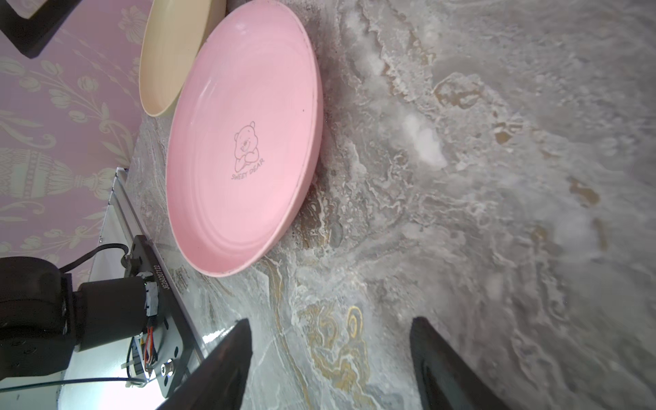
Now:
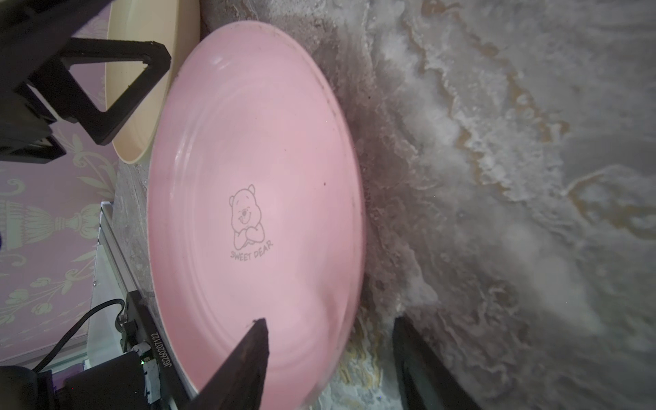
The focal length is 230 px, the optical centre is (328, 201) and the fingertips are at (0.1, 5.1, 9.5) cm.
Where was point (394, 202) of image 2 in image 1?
[345, 116]
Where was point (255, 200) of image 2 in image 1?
[254, 132]
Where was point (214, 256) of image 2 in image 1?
[217, 181]
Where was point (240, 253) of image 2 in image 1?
[239, 174]
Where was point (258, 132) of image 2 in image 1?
[261, 81]
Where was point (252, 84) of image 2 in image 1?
[262, 45]
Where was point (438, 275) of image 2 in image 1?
[367, 156]
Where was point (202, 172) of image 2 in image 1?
[215, 118]
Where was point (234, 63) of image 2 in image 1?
[252, 30]
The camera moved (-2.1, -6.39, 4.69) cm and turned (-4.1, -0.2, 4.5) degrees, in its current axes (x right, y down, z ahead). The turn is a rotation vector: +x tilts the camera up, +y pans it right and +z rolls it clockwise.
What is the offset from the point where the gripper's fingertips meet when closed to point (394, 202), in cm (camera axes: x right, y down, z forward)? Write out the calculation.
Same point in image 1: (345, 116)
Lens distortion: small
Without the rotation = (345, 116) rotated by (4.1, 0.2, -4.5) degrees = (339, 96)
Shift in y = 96 − 202 = -106 px
Pixels from centre = 96 − 201 = -105 px
Depth = (focal length × move down − pixels from centre × move ahead) ÷ shift = (230 × (-6.39) − (-105) × 4.69) ÷ (-106) = (-1469.7 − (-492.45)) ÷ (-106) = -977.25 ÷ (-106) = 9.2 cm
Right of the camera = (x − centre x) × depth ÷ focal length = (394 − 328) × 9.2 ÷ 230 = 2.6 cm
Down from the camera = (y − centre y) × depth ÷ focal length = (202 − 201) × 9.2 ÷ 230 = 0.0 cm
Offset = (right, down, depth) − fingertips = (2.6, 0.0, 9.2) − (0.1, 5.1, 9.5) = (2.5, -5.1, -0.3) cm
Would closing now pinch that exact spot? no
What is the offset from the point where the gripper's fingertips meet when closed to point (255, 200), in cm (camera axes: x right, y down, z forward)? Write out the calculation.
Same point in image 1: (254, 132)
Lens distortion: small, but non-square pixels can throw off triangulation
Estimated depth ≈ 14.6 cm
Right of the camera = (x − centre x) × depth ÷ focal length = (255 − 328) × 14.6 ÷ 230 = -4.6 cm
Down from the camera = (y − centre y) × depth ÷ focal length = (200 − 201) × 14.6 ÷ 230 = -0.1 cm
Offset = (right, down, depth) − fingertips = (-4.6, -0.1, 14.6) − (0.1, 5.1, 9.5) = (-4.7, -5.2, 5.1) cm
Would closing now pinch that exact spot? no
